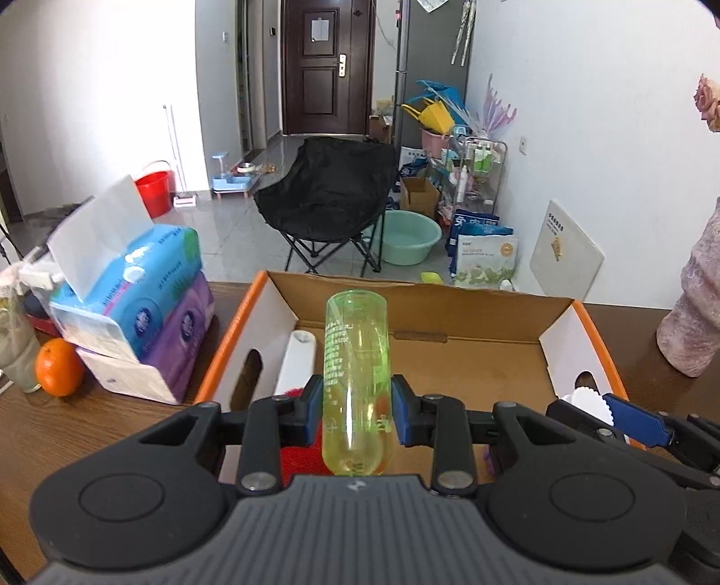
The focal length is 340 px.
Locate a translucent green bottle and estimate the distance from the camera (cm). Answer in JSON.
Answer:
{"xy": [357, 378], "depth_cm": 13.5}

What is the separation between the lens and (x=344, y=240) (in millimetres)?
1259

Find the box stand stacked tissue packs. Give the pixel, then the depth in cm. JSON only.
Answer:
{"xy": [149, 288], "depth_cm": 23.7}

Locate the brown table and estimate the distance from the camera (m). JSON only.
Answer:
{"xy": [90, 432], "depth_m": 0.236}

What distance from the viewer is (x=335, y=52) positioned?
3.41 meters

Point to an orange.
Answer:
(59,367)

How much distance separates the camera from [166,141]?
2107 millimetres

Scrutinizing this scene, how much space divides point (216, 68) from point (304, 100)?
1952 mm

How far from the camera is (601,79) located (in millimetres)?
723

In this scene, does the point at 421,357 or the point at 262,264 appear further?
the point at 262,264

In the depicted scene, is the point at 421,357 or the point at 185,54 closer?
the point at 421,357

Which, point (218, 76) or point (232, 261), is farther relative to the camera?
point (218, 76)

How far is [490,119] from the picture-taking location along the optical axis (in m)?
1.77

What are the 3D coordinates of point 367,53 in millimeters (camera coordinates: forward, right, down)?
(3403, 112, -3104)

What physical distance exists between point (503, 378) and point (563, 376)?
0.218ft

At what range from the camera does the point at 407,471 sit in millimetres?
249

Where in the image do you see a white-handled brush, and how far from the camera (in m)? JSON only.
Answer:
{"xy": [297, 360], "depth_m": 0.297}

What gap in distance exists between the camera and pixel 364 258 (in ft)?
5.71

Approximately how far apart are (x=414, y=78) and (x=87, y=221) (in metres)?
2.73

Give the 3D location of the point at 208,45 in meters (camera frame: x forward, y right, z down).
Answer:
(1.833, -1.154, -1.958)

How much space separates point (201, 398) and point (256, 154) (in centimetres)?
364.0

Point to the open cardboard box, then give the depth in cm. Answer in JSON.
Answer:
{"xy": [468, 306], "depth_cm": 33.0}

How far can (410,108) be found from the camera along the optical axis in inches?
86.38
